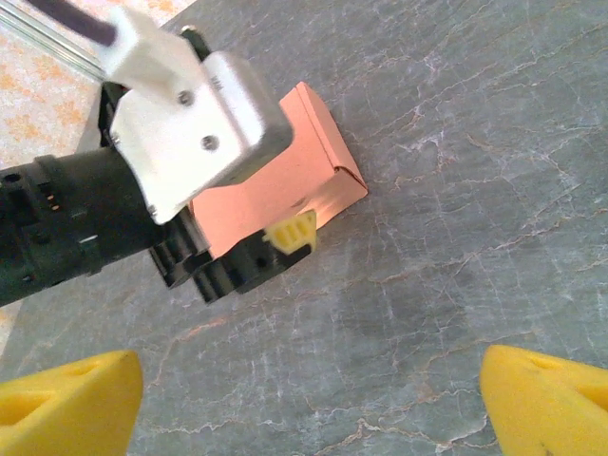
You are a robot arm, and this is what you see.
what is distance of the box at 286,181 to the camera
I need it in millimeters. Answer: The box at 286,181 sits about 275 millimetres away.
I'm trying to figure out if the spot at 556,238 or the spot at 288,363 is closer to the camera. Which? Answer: The spot at 556,238 is the nearer one.
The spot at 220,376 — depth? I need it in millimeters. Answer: The depth is 313 millimetres.
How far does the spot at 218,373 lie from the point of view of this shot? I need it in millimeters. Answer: The spot at 218,373 sits about 316 millimetres away.
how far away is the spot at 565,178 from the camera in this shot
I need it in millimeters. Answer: The camera is 202 millimetres from the spot at 565,178.
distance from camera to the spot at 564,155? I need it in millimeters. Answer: Around 206 millimetres.
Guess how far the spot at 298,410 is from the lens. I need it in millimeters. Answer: It's about 257 millimetres away.
